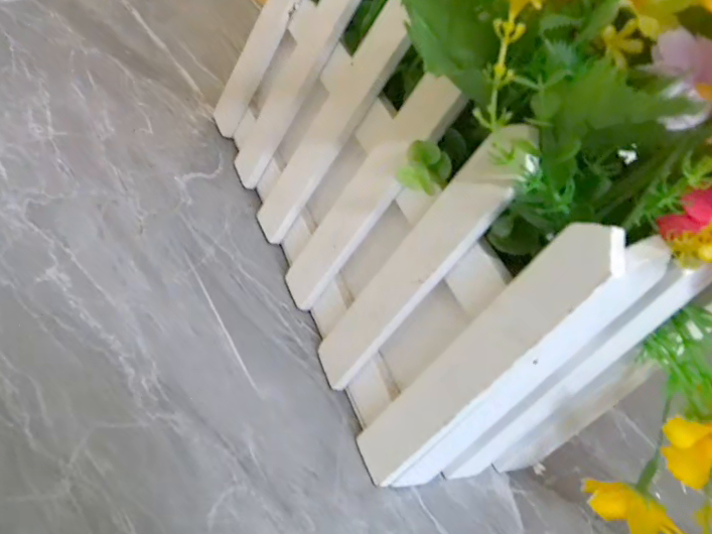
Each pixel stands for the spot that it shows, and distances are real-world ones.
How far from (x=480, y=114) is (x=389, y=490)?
0.130 m

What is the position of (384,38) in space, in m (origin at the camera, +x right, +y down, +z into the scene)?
(0.009, -0.080, 0.254)

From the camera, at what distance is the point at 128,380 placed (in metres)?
0.220

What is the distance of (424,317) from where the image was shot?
24.7 cm

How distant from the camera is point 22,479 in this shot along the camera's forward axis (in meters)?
0.180

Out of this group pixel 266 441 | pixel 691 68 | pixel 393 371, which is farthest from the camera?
pixel 393 371

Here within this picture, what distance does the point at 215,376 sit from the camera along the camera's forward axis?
24.3 centimetres

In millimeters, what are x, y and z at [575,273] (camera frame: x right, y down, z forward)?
(56, 1, 200)

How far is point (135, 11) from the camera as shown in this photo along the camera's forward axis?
0.383 metres

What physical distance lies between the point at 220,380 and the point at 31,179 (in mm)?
108

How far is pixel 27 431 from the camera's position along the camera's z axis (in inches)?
7.45

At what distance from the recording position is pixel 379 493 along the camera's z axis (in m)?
0.254

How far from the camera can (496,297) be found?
0.715 ft

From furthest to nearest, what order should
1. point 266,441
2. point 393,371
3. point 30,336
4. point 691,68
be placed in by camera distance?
point 393,371 → point 266,441 → point 30,336 → point 691,68

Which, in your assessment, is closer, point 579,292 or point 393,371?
point 579,292

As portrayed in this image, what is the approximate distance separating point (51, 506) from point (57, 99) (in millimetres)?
186

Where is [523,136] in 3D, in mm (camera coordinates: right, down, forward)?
(44, -35, 202)

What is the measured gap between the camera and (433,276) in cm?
23.9

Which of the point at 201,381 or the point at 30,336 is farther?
the point at 201,381

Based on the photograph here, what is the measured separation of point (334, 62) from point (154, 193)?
9.4 centimetres

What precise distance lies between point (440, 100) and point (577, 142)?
5.1 centimetres

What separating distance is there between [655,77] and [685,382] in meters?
0.097

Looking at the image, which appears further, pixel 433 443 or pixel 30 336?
pixel 433 443
